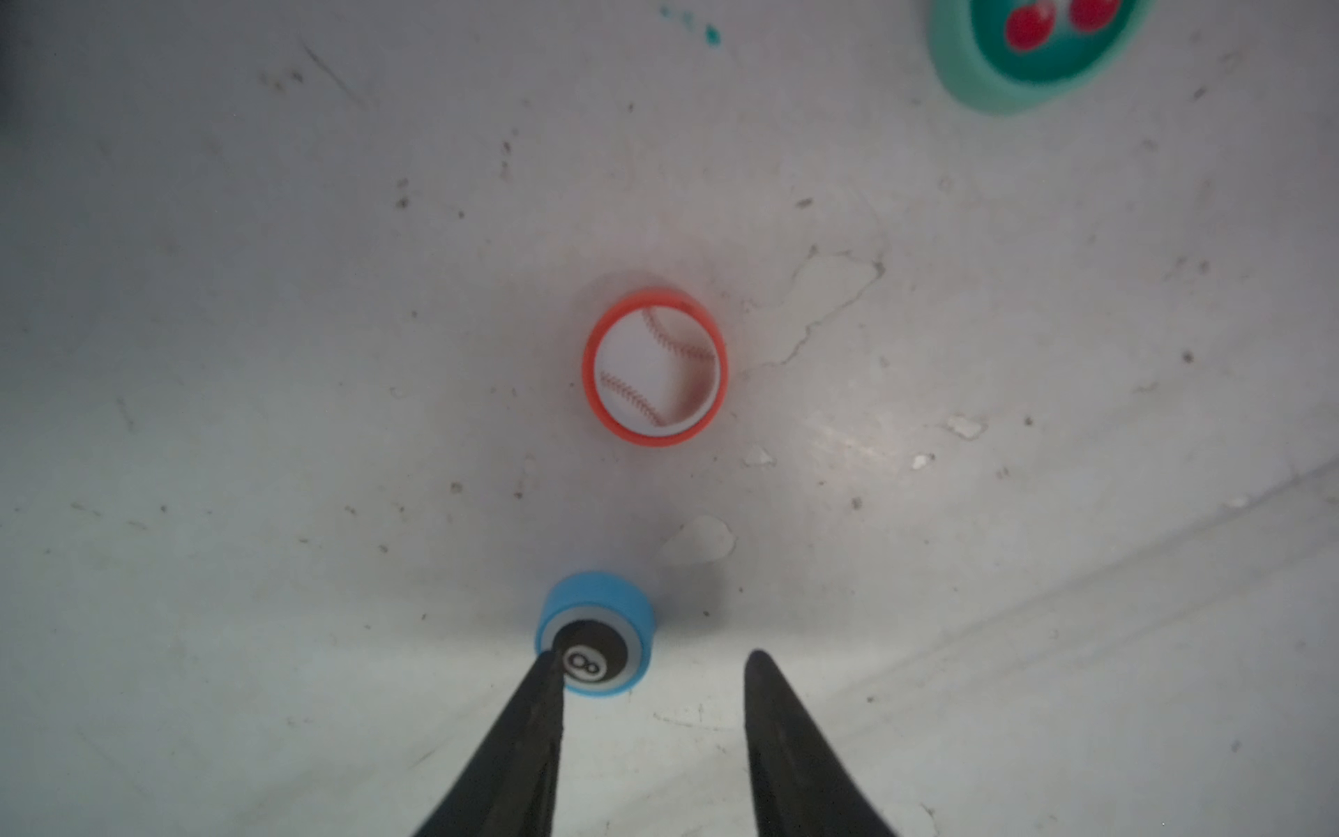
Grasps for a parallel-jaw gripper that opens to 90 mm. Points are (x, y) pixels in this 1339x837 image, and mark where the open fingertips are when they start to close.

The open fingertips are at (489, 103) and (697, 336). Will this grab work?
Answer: No

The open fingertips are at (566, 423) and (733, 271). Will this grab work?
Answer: Yes

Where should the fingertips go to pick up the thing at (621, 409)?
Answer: [[529, 342], [780, 392]]

